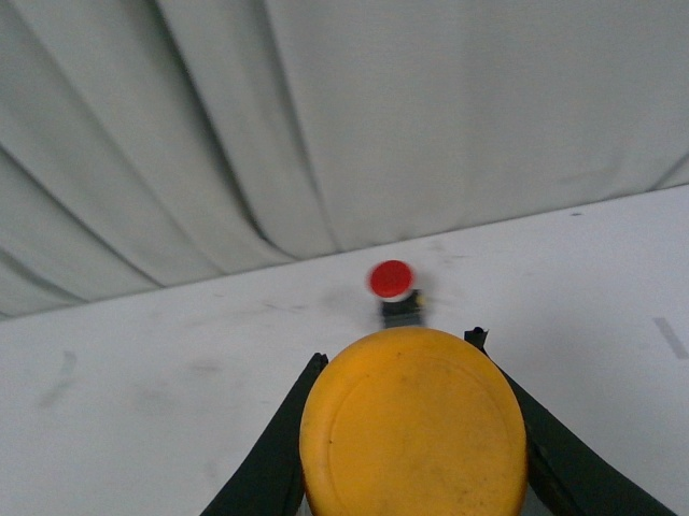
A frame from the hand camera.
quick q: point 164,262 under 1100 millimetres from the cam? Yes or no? yes
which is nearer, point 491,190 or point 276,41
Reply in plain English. Point 276,41 sits closer.
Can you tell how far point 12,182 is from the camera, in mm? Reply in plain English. I'd say 392 millimetres.
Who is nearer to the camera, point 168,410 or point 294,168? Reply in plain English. That's point 294,168.
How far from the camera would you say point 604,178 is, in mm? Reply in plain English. 400 millimetres or so.
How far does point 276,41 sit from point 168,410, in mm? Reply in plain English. They're about 361 millimetres apart.
